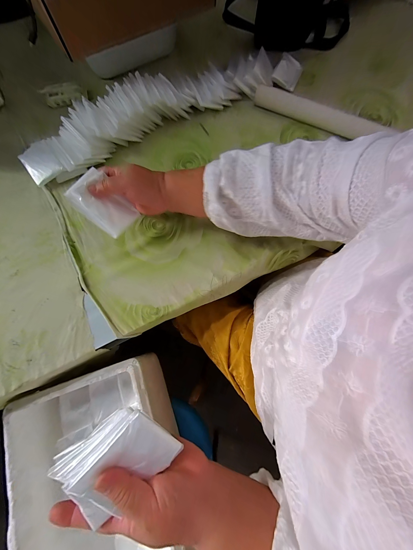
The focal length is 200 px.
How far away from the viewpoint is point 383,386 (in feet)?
0.505

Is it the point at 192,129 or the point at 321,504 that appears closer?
the point at 321,504

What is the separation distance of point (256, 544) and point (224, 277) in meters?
0.320

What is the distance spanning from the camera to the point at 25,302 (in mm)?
366

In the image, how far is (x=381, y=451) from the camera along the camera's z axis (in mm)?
141

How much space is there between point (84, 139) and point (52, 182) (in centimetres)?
11.2

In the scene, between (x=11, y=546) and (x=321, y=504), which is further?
(x=11, y=546)

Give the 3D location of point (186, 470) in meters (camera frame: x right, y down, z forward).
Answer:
(-0.022, 0.217, 0.223)

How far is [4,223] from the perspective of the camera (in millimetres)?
405

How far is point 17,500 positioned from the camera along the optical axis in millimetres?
347

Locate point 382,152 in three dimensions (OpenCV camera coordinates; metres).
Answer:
(0.169, -0.118, 0.193)

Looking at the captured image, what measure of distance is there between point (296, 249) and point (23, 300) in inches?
20.57

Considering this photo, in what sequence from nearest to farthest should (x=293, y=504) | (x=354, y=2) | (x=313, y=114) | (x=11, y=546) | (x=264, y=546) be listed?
(x=293, y=504) < (x=264, y=546) < (x=11, y=546) < (x=313, y=114) < (x=354, y=2)

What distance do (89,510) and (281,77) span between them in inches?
33.26

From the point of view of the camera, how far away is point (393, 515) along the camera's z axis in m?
0.118

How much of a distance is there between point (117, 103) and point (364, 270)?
54.9 centimetres

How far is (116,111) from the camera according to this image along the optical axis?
426 mm

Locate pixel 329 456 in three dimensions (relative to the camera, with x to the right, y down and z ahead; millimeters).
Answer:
(95, 140, 155)

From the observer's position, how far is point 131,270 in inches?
15.08

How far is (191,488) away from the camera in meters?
0.211

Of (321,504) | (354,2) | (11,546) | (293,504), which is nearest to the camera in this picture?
(321,504)

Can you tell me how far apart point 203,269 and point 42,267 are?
0.998ft

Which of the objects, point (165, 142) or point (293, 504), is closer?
point (293, 504)
